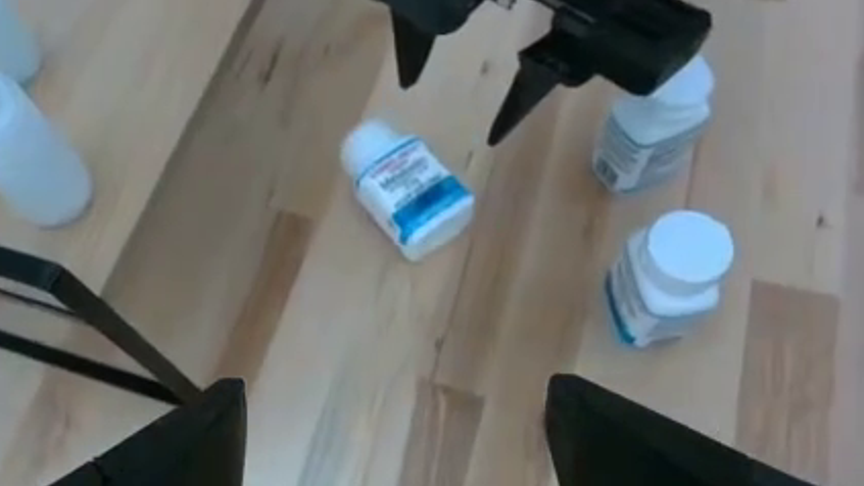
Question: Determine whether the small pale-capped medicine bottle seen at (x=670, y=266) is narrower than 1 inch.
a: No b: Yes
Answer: a

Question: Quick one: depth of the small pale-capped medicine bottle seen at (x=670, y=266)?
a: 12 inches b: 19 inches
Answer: a

